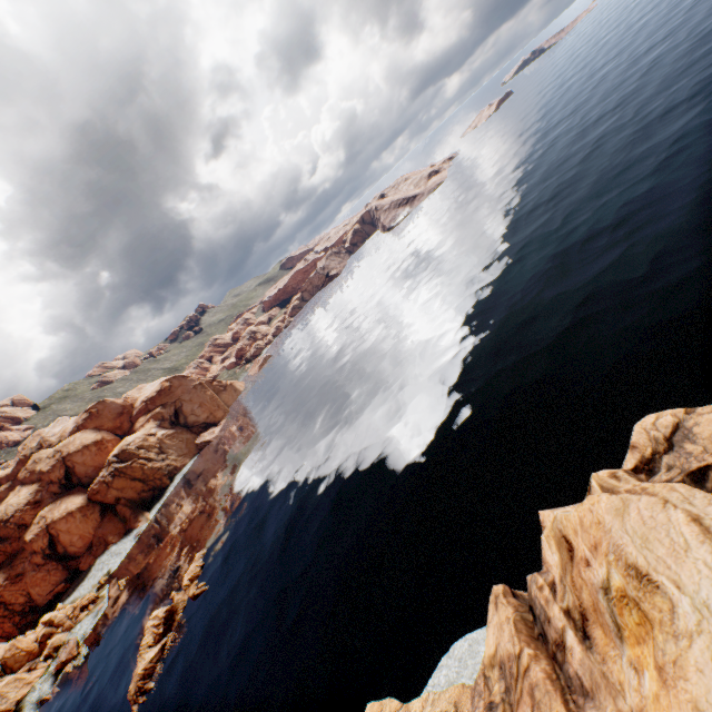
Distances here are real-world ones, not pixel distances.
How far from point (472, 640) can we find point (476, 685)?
37.7 feet

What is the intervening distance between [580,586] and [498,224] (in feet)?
219

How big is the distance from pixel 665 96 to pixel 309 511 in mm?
79293

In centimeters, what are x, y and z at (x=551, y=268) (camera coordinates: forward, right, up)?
(4250, 2331, 1043)

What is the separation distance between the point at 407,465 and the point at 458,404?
8105 millimetres

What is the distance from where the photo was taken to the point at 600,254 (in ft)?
125

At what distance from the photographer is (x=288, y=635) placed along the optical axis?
30.4 m

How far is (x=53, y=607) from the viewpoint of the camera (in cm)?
7931

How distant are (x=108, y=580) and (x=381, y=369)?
2879 inches

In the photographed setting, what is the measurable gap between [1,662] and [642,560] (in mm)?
94027

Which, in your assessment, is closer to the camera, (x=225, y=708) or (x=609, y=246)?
(x=225, y=708)

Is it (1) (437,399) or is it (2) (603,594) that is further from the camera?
(1) (437,399)

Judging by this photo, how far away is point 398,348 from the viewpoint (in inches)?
2215

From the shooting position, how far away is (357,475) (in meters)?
39.8

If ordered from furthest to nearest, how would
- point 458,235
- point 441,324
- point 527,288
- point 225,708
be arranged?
1. point 458,235
2. point 441,324
3. point 527,288
4. point 225,708

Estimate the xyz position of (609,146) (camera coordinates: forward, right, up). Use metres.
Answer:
(55.75, 39.63, 32.84)

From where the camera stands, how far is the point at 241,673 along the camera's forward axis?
31.0 m

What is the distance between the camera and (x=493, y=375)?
36.0 meters

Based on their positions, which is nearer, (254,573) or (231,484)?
(254,573)

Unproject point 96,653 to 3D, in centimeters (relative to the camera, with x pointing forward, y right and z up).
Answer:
(5341, -3897, -4464)

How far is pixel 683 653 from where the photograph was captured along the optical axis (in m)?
5.12

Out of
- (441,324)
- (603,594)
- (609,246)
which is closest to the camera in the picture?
(603,594)

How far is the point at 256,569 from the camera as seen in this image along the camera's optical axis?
40531 mm
